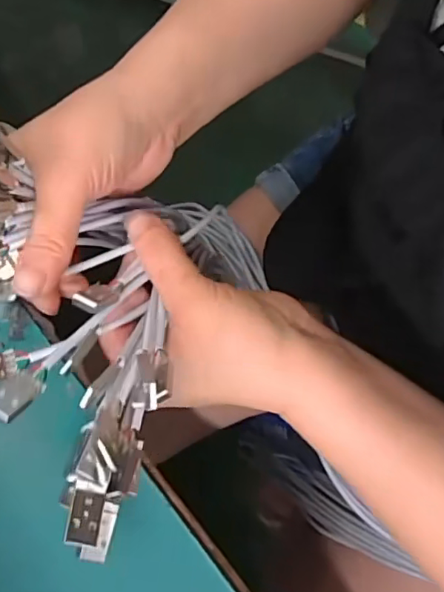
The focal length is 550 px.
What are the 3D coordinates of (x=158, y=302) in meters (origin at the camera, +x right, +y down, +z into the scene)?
(-0.031, 0.001, 0.247)

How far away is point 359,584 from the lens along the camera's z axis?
18.90 inches

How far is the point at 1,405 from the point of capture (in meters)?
0.19

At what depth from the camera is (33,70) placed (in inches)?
44.54

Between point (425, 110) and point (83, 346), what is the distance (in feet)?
0.54

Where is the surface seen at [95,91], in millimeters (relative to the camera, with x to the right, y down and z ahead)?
(-58, -94, 235)

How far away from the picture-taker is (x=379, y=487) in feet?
0.89

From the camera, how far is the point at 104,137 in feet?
0.76

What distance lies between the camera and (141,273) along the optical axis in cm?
25.4

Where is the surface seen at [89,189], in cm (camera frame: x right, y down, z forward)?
(-5.9, -4.8, 23.0)

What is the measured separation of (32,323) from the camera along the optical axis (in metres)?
0.24

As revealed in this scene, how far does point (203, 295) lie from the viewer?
24.3 centimetres

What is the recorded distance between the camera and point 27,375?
20.4 cm
